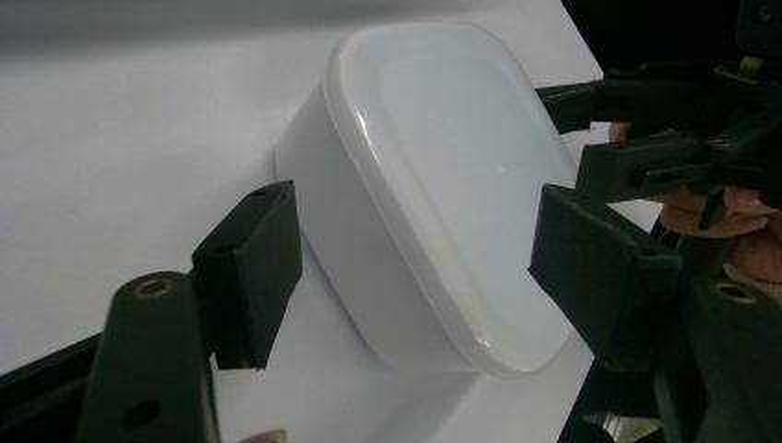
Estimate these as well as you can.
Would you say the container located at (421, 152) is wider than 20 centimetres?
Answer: No
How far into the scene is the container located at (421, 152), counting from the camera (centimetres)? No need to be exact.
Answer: 12 centimetres, roughly.
